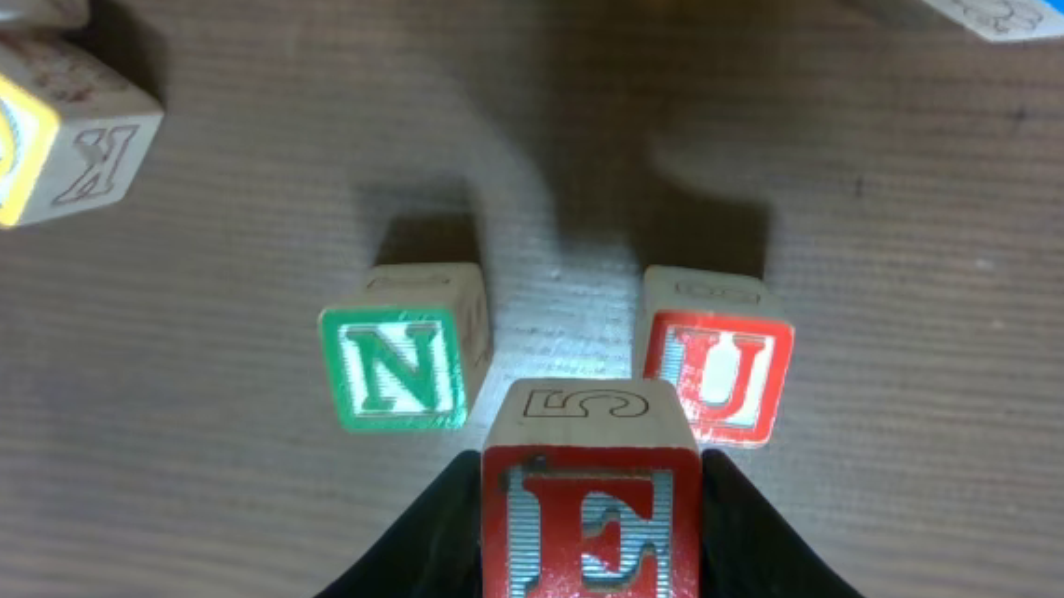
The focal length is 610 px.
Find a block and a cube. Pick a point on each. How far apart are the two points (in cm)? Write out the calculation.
Block: pixel (589, 461), depth ≈ 8.1 cm
Cube: pixel (68, 120), depth ≈ 12.0 cm
Offset across the image ≈ 11.8 cm
Depth offset = 12.0 - 8.1 = 3.9 cm
Distance = √(offset across the image² + depth offset²) = √(11.8² + 3.9²) = 12.4 cm
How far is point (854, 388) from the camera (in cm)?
16.1
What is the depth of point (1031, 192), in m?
0.144
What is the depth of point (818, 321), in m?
0.156
